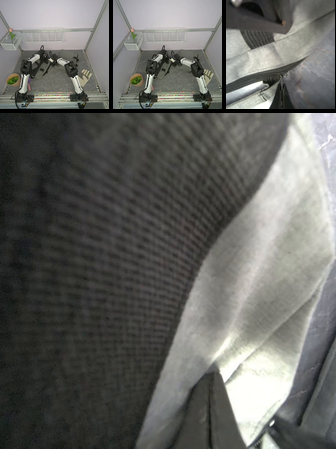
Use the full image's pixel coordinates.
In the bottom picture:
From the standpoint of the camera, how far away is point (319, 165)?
0.092 meters

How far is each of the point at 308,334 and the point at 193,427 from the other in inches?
4.96

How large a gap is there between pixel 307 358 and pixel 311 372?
0.057 feet

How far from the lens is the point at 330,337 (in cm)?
14.4

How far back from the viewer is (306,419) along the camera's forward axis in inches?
5.95

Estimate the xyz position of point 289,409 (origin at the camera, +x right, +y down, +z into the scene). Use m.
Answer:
(0.106, 0.105, 0.148)

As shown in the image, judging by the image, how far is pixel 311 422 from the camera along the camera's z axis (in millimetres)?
148

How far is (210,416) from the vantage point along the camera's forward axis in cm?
6.8

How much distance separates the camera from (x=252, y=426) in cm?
11.4

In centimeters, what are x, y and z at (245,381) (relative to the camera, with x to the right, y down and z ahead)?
(4.7, 5.7, 10.7)

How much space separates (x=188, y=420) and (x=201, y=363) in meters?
0.023

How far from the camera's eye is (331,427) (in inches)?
5.36

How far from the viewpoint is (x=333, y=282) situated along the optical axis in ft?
0.423

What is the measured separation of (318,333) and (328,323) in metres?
0.013

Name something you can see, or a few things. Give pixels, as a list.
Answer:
- black webbing strap (108,258)
